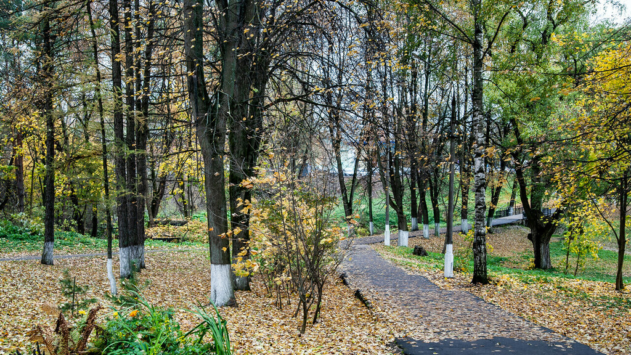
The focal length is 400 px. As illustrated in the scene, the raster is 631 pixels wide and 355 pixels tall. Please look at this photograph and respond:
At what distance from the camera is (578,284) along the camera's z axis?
10.7 metres

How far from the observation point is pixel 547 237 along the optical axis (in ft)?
54.5

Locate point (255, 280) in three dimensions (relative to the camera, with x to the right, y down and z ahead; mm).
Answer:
(-1667, 2863, 11133)

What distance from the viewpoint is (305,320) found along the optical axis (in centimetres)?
622

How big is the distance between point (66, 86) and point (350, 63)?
577 centimetres

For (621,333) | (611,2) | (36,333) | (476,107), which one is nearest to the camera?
(36,333)

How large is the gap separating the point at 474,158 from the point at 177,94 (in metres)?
7.88

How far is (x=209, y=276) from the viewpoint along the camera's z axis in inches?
476

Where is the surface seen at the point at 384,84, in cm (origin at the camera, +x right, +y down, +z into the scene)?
(141, -191, 821)

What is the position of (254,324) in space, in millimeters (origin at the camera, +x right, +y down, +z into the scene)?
(-1002, 2426, 6625)

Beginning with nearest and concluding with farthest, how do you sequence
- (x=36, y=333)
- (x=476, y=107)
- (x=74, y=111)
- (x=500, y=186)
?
(x=36, y=333)
(x=74, y=111)
(x=476, y=107)
(x=500, y=186)

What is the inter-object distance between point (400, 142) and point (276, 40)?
3488mm

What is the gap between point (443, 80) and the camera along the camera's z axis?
55.6 feet

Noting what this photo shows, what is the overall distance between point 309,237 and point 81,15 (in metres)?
7.61

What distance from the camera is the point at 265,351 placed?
5219mm

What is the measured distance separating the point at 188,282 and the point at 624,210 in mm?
11487

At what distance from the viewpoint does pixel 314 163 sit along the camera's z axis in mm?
6637

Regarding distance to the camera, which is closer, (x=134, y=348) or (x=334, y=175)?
(x=134, y=348)

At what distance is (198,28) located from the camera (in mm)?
7668

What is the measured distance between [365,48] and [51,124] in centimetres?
832

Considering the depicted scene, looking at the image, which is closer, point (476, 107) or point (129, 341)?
point (129, 341)

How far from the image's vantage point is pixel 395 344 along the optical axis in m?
6.00
